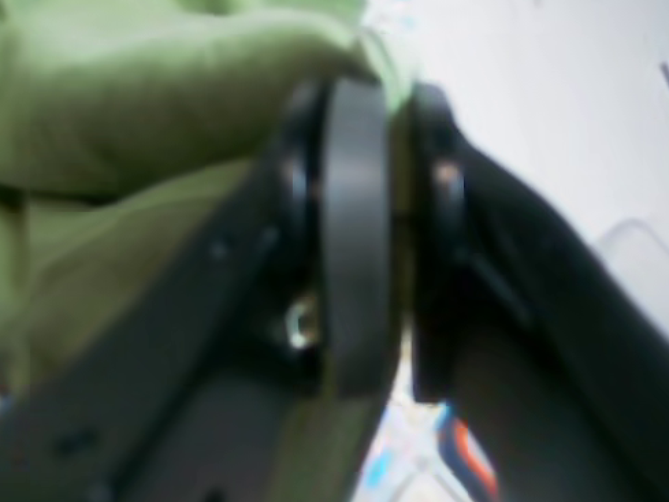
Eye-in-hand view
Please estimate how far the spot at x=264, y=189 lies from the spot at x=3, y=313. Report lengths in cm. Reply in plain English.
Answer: From the spot at x=264, y=189 to the spot at x=3, y=313 it is 25.4 centimeters.
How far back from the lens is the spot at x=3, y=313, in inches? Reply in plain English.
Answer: The spot at x=3, y=313 sits 12.2 inches from the camera.
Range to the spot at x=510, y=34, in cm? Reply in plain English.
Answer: Looking through the camera, the spot at x=510, y=34 is about 48.9 centimeters away.
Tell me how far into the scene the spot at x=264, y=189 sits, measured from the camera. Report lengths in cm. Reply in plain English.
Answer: The range from the camera to the spot at x=264, y=189 is 8.9 centimeters.
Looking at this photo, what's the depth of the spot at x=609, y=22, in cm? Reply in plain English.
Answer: Seen from the camera, the spot at x=609, y=22 lies at a depth of 53.6 centimeters.
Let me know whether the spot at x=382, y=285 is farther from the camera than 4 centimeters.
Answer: yes
